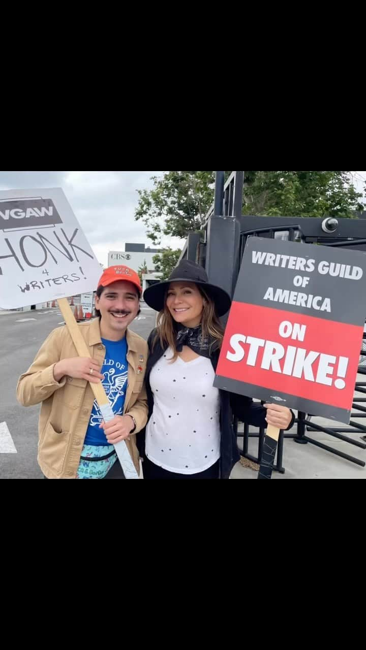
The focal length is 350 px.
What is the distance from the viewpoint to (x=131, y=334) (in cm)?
201

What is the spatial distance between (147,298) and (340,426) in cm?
488

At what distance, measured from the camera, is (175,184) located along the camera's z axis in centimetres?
1994

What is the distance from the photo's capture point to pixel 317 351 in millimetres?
1597

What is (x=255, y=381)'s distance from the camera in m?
1.66

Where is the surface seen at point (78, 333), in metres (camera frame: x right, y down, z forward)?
(-0.52, 0.04, 1.75)

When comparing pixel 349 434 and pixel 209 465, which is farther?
pixel 349 434

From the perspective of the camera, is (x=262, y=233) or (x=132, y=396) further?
(x=262, y=233)

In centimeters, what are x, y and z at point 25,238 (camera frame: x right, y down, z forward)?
(-77, -42, 173)

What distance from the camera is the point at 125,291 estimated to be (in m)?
1.84

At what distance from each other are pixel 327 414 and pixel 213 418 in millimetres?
588

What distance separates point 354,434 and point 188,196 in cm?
1732

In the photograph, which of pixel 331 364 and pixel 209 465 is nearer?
pixel 331 364

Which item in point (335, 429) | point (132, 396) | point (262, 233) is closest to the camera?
point (132, 396)

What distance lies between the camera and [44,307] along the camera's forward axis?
36188mm

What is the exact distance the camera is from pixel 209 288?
1.94 metres

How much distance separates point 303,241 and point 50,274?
2424mm

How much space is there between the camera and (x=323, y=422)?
5.84 metres

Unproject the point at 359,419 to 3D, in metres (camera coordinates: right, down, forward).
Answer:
(3.40, 1.82, 6.81)

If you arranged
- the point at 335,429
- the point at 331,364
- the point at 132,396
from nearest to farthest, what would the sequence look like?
the point at 331,364
the point at 132,396
the point at 335,429

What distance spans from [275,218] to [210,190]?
47.6 feet

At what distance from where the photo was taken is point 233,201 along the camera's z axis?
3506 millimetres

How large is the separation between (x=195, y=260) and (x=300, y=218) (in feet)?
5.69
